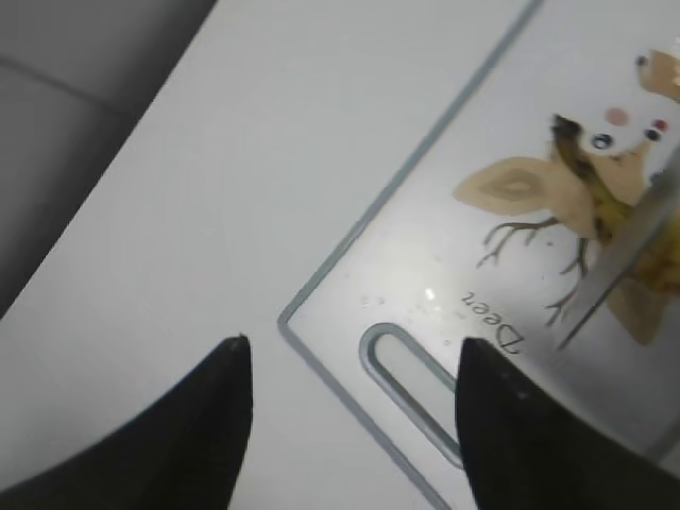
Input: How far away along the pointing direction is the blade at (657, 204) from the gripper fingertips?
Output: roughly 18.8 cm
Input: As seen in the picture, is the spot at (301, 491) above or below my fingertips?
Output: below
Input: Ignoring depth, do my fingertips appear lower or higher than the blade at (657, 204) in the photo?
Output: lower
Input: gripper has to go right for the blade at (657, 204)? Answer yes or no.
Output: yes
